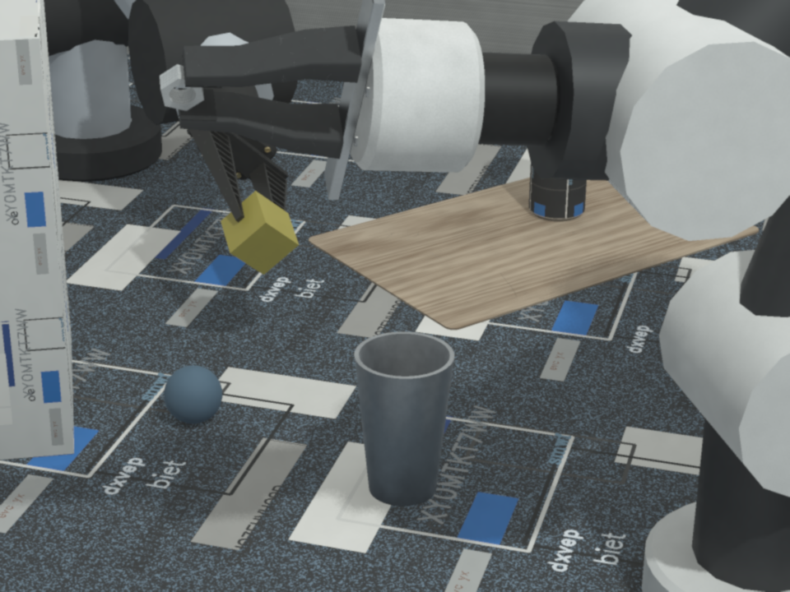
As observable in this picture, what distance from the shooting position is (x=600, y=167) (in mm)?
867

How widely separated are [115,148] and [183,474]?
0.559 m

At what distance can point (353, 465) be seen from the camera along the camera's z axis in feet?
3.984

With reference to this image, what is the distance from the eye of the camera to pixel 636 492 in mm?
1187

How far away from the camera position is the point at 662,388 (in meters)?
1.320

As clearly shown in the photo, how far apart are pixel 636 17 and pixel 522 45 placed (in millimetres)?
1090

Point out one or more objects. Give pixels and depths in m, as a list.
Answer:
- ball (192,394): 1.239 m
- cup (403,413): 1.127 m

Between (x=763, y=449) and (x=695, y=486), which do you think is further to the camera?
(x=695, y=486)

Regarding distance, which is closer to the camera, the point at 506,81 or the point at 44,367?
the point at 506,81

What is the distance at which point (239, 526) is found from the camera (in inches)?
45.04

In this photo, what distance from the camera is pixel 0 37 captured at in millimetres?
1088

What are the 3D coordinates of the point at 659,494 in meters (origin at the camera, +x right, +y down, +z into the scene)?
(0.182, 0.137, 1.184)

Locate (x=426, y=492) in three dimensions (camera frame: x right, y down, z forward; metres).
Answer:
(0.022, 0.134, 1.169)

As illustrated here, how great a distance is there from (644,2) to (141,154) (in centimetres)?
89.4

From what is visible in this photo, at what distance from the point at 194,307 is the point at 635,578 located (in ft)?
1.639

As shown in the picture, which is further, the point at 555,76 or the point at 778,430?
the point at 778,430

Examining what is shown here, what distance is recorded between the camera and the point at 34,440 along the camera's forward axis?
1.214m

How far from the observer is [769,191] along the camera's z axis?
2.844ft
